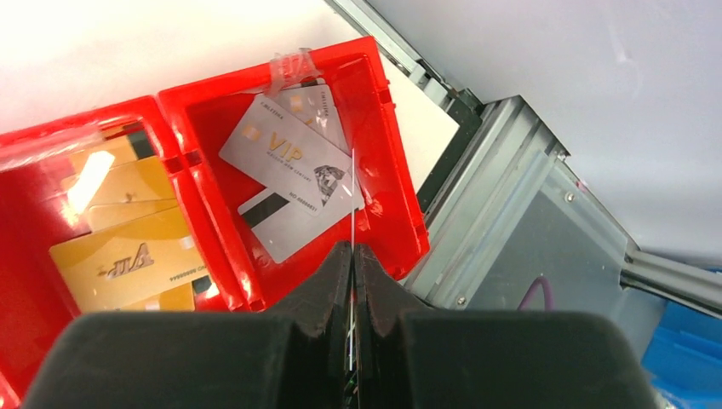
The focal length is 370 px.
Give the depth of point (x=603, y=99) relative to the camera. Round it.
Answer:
about 28 centimetres
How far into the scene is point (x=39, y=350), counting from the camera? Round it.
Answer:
about 20 centimetres
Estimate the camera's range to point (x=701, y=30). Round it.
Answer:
about 20 centimetres
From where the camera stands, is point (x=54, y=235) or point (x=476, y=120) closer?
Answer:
point (x=54, y=235)
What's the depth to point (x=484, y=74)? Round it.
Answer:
about 34 centimetres
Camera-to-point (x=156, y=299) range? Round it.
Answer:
about 26 centimetres
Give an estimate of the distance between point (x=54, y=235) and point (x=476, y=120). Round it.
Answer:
about 34 centimetres
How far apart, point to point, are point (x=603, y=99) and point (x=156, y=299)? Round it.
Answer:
about 36 centimetres
